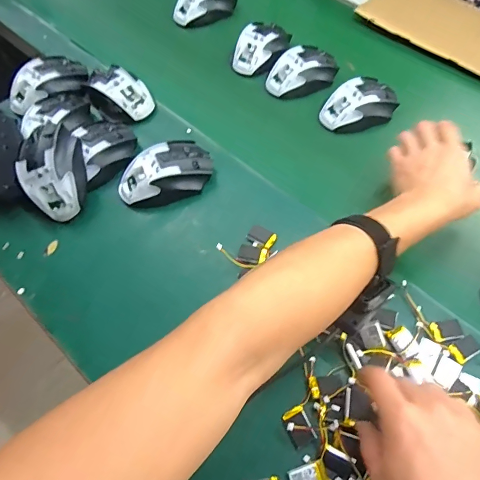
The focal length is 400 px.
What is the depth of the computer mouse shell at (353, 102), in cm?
56.5
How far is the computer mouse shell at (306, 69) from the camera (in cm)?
60.4
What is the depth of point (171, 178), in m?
0.477
